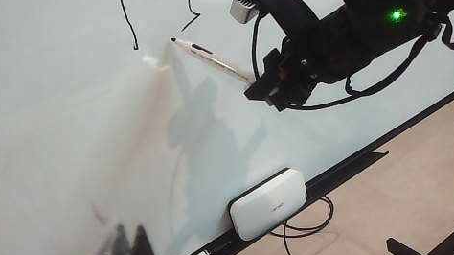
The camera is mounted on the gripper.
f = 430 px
What's the sideways correction so the jaws line up with the whiteboard at [18, 130]? [m]
left 0.165 metres

How far away does the whiteboard at [18, 130] sit from the point where this was shot? [m]
approximately 0.493 metres

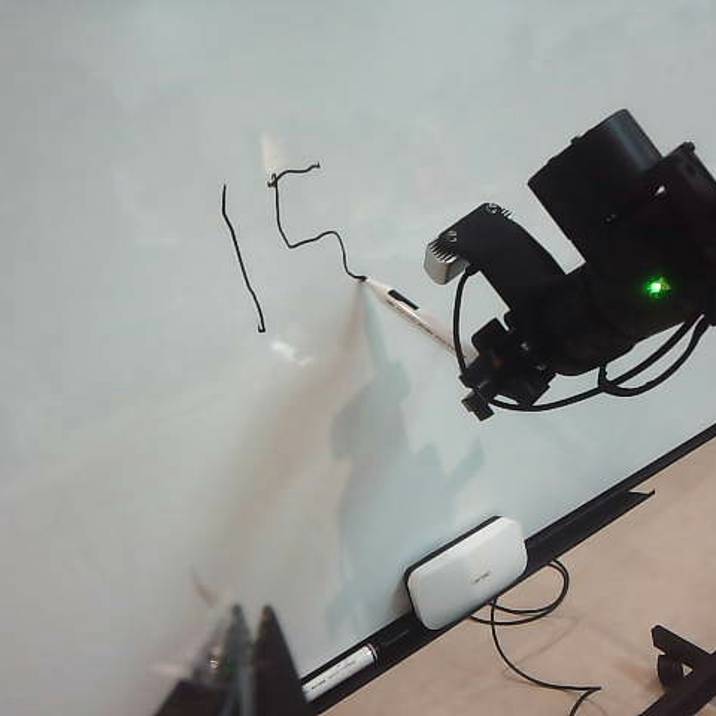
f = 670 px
What's the sideways correction so the jaws line up with the whiteboard at [78, 458]? [m]
left 0.165 metres

How far away does the whiteboard at [78, 458] sit from the point where this was shot? [m]
approximately 0.493 metres

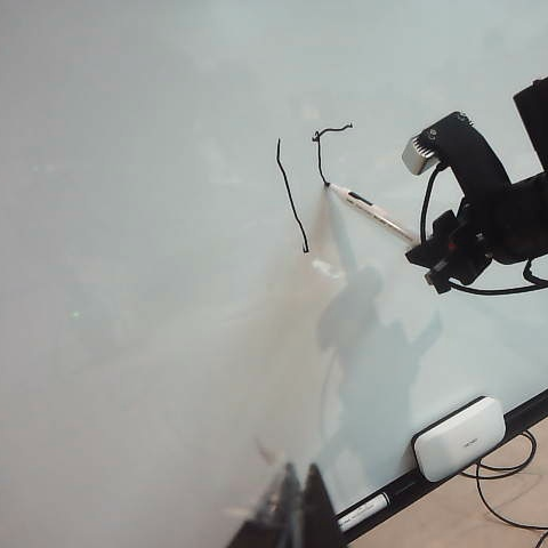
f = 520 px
What's the sideways correction so the jaws line up with the whiteboard at [164, 345]? [m]
left 0.168 metres

How far away does the whiteboard at [164, 345] sit from the point where this was shot? [m]
approximately 0.492 metres

